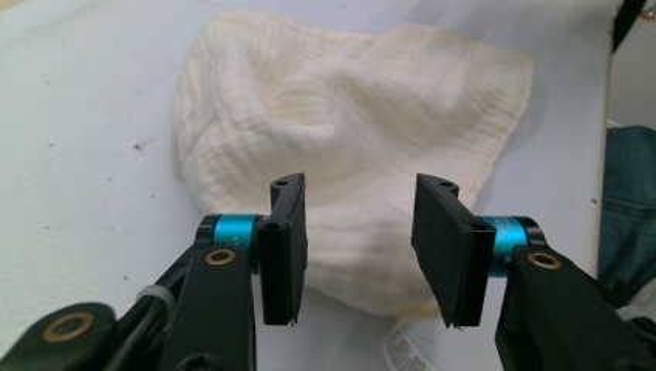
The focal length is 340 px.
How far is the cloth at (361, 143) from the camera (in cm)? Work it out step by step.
True size ≈ 19.9 cm
Edges: (188, 59), (474, 198)
Size in the image = √((474 - 188)² + (198 - 59)²) = 318 px
Depth = focal length × true size / size in the image = 340 × 19.9 / 318 = 21.3 cm
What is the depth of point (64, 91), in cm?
24.6
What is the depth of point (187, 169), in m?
0.183
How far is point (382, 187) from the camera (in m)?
0.188
